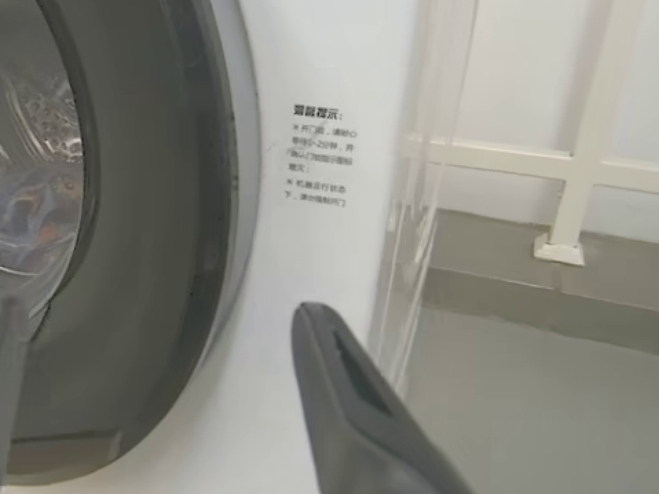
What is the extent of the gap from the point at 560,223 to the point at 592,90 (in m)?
0.202

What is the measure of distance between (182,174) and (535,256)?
944 millimetres

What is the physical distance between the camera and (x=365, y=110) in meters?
0.303

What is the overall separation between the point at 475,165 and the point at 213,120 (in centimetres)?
85.7

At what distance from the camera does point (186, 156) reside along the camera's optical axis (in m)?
0.283

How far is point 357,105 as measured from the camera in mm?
302

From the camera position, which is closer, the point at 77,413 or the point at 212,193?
the point at 212,193

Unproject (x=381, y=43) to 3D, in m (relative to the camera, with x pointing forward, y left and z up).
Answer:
(0.290, -0.021, 0.084)

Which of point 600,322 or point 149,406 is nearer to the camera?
point 149,406

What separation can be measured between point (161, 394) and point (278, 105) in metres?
0.153

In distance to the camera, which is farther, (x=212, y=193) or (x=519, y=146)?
(x=519, y=146)

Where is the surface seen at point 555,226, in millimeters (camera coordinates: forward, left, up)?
(1121, -322, 32)

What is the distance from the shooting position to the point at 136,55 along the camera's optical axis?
27.5 centimetres

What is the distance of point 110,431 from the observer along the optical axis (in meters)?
0.350

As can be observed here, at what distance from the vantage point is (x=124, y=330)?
1.096 feet

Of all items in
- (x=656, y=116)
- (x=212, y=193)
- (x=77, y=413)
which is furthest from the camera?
(x=656, y=116)

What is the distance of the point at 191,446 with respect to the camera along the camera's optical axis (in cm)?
40.3

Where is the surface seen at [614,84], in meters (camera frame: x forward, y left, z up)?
(1.012, -0.367, 0.217)

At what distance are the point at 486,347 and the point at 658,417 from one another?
0.214m

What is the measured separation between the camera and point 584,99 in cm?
106.3

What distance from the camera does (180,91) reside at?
0.269m

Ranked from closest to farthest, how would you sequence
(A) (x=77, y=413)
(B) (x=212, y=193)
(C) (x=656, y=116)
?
(B) (x=212, y=193) < (A) (x=77, y=413) < (C) (x=656, y=116)

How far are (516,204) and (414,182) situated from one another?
82.5 cm
